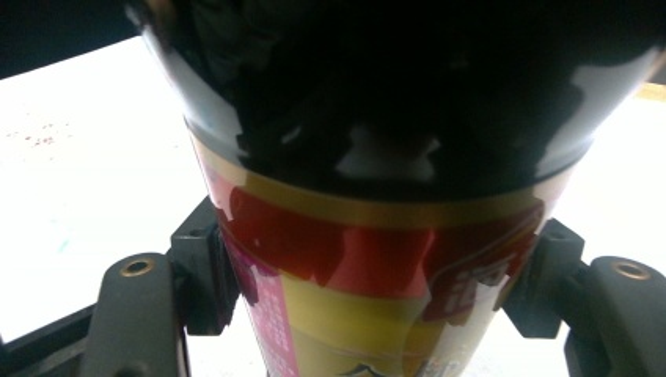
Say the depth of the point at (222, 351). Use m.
Estimated at 0.155 m.
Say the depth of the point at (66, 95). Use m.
Estimated at 0.356 m.
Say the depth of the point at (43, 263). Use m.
Estimated at 0.194 m.
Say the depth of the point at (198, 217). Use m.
Estimated at 0.083 m.
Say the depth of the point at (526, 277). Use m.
Estimated at 0.079 m.
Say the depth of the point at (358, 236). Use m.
Estimated at 0.050 m.
